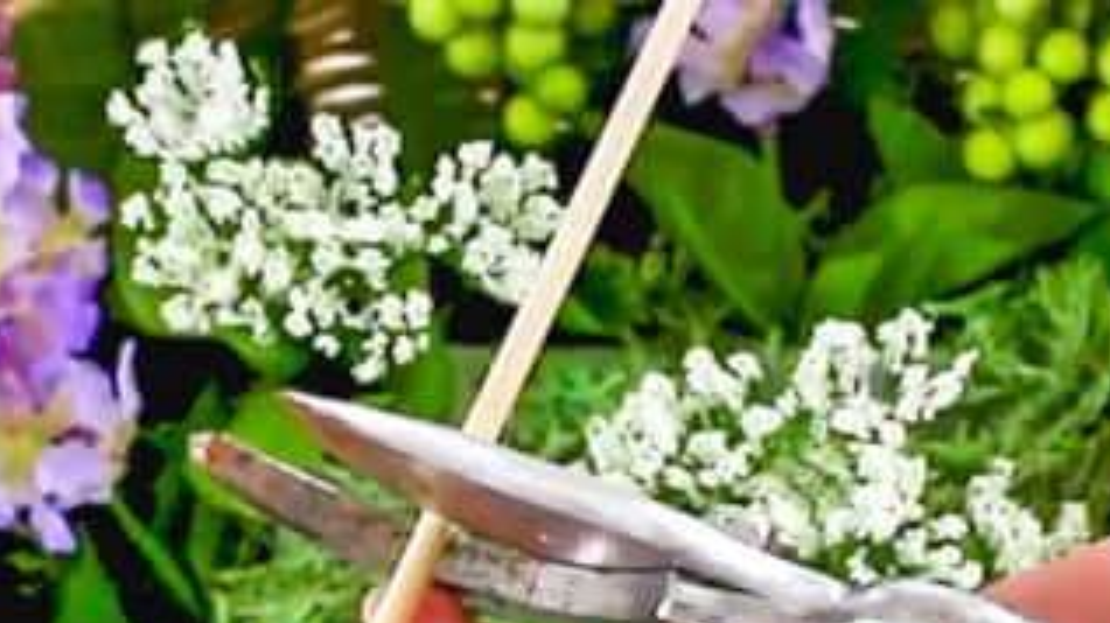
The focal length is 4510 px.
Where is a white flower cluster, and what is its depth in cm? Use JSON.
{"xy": [828, 456], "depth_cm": 71.4}
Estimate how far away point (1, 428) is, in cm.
72.1
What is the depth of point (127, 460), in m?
0.749
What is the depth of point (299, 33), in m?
0.750
